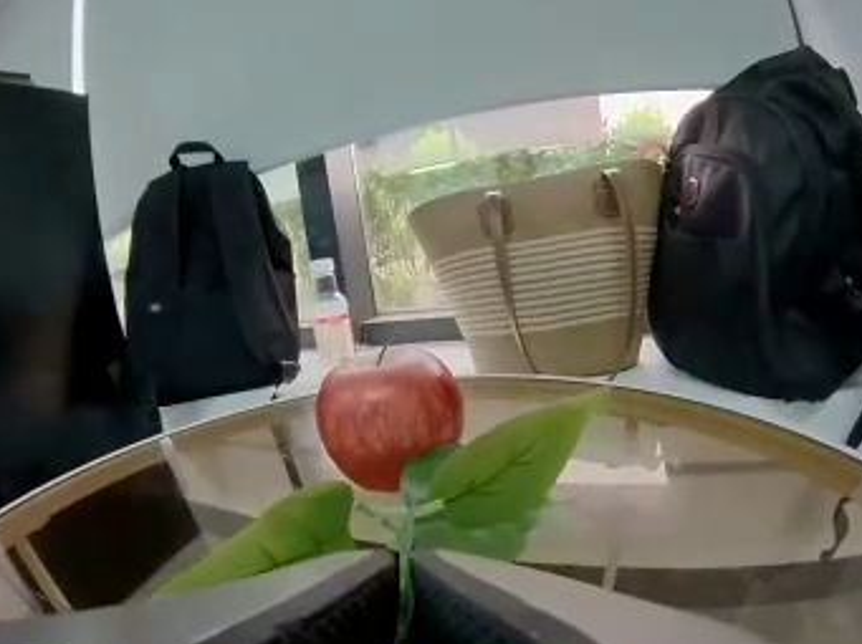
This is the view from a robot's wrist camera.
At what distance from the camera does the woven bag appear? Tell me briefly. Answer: Its depth is about 47.4 centimeters.
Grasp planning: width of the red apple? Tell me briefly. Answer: Maybe 7.7 centimeters.
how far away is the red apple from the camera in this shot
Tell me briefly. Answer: The depth is 18.6 centimeters.
